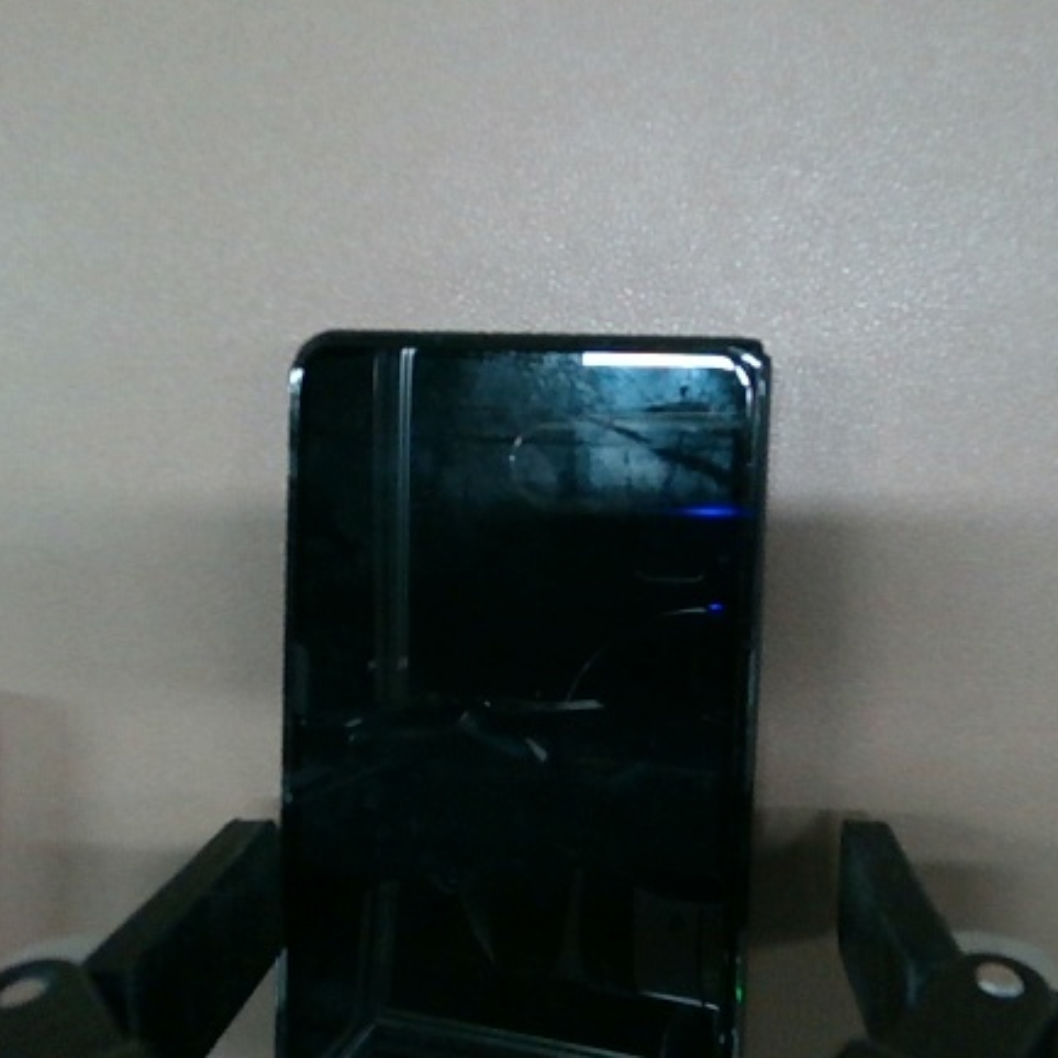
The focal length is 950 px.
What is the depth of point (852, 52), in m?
0.14
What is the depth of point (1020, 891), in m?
0.14
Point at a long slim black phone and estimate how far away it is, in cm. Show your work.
Pixel: (525, 510)
Opposite edges: (285, 694), (753, 702)
Size in pixels = √((753 - 285)² + (702 - 694)²) = 468 px
Actual size ≈ 6.6 cm
Depth = focal length × actual size / size in pixels = 950 × 6.6 / 468 = 13.4 cm
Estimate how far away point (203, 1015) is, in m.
0.12
